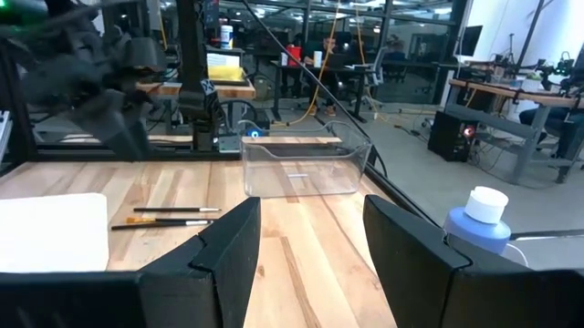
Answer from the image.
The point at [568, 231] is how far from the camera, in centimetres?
approx. 211.1 cm

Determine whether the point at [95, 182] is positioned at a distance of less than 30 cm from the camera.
no

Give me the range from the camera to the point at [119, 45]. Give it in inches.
approx. 13.4 in

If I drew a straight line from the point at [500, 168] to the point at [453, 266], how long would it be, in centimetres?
approx. 366.7 cm

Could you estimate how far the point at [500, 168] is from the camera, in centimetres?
approx. 303.9 cm

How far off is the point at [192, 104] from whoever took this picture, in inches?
approx. 24.3 in

